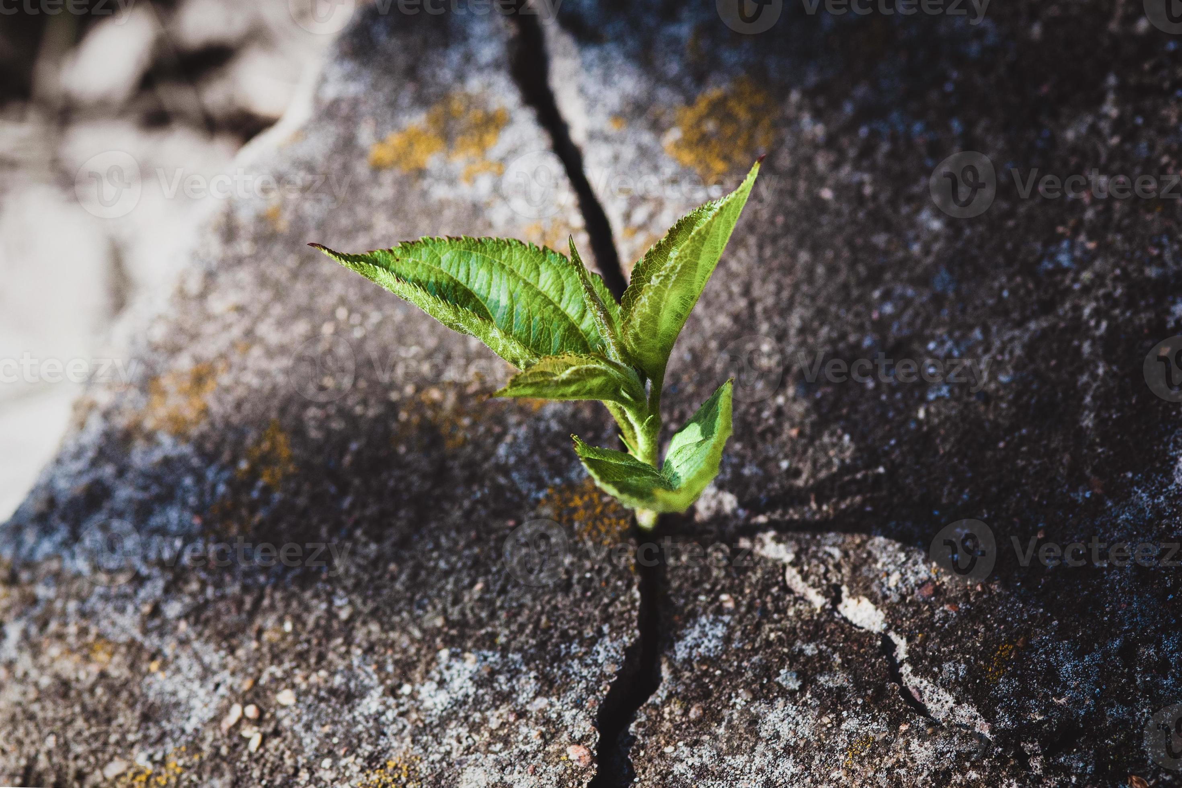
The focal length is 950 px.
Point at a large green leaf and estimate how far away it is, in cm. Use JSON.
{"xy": [492, 292], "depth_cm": 16.6}
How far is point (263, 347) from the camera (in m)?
0.24
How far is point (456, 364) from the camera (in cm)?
23.2
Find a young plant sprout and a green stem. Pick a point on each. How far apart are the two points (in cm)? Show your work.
Young plant sprout: pixel (584, 337), depth ≈ 17.0 cm
Green stem: pixel (650, 447), depth ≈ 18.0 cm
Difference in the image plane ≈ 2.4 cm
Depth difference = 18.0 - 17.0 = 1.0 cm
Straight-line distance = √(difference in the image plane² + depth difference²) = √(2.4² + 1.0²) = 2.6 cm
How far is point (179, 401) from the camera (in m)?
0.24
